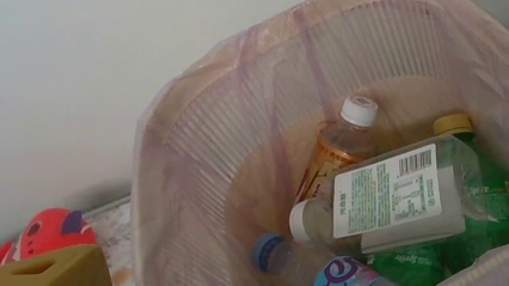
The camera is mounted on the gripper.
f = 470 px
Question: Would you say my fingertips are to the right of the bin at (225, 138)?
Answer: yep

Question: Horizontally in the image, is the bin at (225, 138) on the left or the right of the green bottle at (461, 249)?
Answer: left

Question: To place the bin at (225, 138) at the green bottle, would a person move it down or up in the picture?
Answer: down

